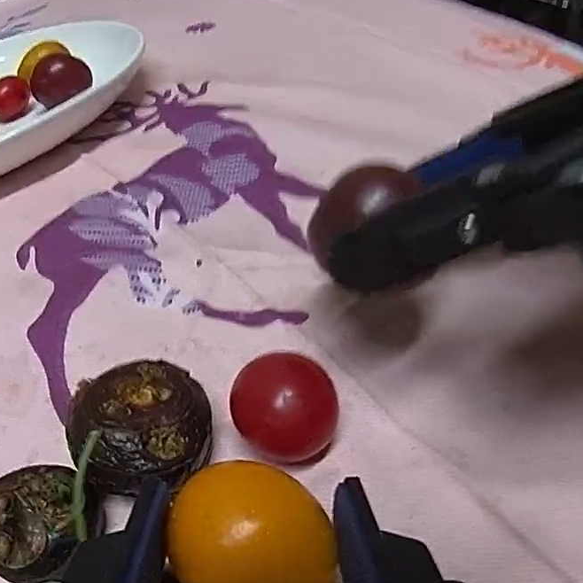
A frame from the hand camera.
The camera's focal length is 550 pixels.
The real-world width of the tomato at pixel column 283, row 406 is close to 3.1 centimeters.
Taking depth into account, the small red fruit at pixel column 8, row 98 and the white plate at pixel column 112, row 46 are 9.7 centimeters apart.
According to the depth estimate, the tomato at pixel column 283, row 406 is 14.4 centimeters from the camera.
